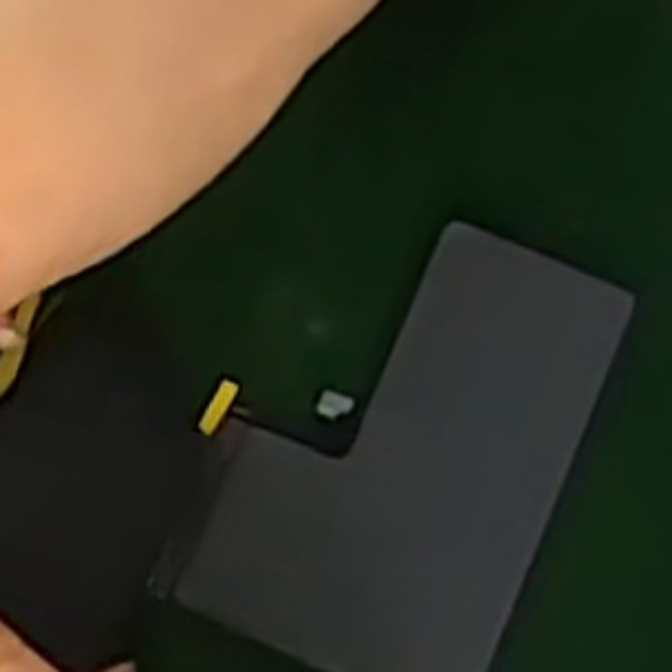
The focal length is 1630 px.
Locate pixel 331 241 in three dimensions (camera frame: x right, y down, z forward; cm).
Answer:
(-0.1, -1.9, 32.1)

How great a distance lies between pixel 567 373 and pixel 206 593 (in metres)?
0.08

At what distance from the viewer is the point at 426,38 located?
328mm

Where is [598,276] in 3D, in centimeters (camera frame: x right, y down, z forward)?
(5.1, -1.2, 31.7)

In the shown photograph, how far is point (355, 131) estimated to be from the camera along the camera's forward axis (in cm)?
32.3

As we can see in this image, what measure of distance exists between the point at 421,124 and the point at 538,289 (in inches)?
1.61

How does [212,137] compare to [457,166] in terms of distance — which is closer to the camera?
[212,137]

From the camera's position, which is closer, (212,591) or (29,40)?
(29,40)

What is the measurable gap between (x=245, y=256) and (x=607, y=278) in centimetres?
7.1

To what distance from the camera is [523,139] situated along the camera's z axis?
32.5 centimetres

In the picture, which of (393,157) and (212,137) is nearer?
(212,137)

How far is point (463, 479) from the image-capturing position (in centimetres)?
31.4

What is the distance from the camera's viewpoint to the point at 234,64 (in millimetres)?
232

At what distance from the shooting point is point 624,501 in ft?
1.03

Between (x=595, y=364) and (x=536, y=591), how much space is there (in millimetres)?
44

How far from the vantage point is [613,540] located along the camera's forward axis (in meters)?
0.31

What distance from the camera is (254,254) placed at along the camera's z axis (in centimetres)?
32.2

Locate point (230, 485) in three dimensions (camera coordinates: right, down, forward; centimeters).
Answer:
(-2.0, 2.8, 31.3)

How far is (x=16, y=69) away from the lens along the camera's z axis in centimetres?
21.5

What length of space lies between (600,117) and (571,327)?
0.04 meters

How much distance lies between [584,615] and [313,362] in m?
0.07
